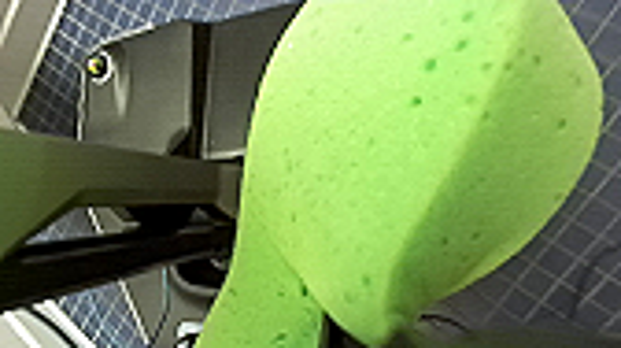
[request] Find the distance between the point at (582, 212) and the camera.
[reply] The camera is 0.575 metres from the point at (582, 212).
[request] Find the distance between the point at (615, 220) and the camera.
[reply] The camera is 0.570 metres from the point at (615, 220).
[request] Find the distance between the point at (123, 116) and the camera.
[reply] The camera is 0.524 metres from the point at (123, 116).
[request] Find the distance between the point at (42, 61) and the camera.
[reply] The camera is 0.971 metres from the point at (42, 61).
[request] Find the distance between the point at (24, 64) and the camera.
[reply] The camera is 0.943 metres from the point at (24, 64).
